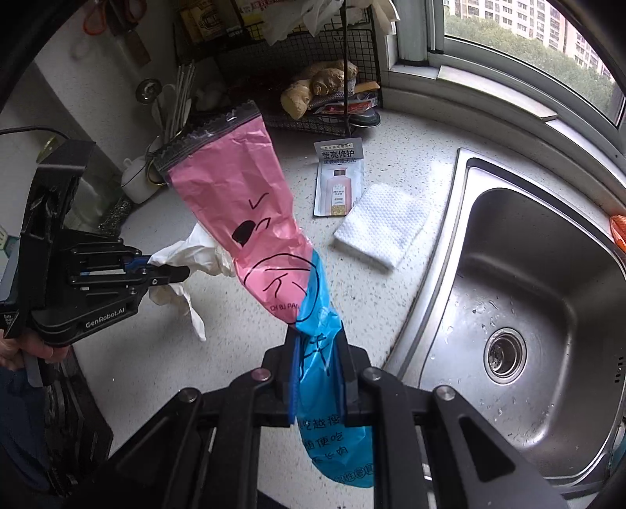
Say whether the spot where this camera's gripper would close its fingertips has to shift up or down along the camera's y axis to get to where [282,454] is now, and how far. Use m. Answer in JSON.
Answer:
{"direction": "down", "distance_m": 0.145}

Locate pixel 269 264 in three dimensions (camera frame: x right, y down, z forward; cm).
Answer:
(-2.2, -0.2, 11.5)

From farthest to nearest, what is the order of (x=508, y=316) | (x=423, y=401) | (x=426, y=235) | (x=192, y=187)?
(x=508, y=316)
(x=426, y=235)
(x=192, y=187)
(x=423, y=401)

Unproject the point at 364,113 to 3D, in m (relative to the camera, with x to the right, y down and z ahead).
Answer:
(0.078, -0.238, 0.308)

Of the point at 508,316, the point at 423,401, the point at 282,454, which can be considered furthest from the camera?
the point at 508,316

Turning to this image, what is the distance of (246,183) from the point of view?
0.348 ft

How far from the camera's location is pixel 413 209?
24.6cm

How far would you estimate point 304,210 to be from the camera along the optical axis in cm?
28.0

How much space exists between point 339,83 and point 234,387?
1.314ft

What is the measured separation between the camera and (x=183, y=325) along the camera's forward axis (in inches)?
10.00

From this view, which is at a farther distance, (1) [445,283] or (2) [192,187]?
(1) [445,283]

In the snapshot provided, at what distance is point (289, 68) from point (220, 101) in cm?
16.7

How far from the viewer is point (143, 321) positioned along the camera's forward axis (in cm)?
26.9

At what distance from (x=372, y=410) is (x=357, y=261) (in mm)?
187

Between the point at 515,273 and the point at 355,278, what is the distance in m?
0.376

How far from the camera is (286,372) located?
78 mm

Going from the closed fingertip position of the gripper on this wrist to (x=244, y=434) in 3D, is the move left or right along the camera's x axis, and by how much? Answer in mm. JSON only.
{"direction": "left", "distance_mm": 19}

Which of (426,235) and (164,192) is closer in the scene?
(426,235)

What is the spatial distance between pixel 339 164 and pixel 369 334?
222 mm

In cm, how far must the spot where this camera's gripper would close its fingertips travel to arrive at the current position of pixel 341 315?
9.6

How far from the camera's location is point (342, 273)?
239mm

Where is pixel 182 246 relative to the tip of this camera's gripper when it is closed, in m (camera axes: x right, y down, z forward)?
(-0.107, -0.053, 0.041)

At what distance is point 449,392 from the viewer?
0.204 ft

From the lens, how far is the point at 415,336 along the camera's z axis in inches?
7.81

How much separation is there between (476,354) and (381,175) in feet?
1.109

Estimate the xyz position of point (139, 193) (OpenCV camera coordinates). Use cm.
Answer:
(-36.0, -15.3, 37.9)
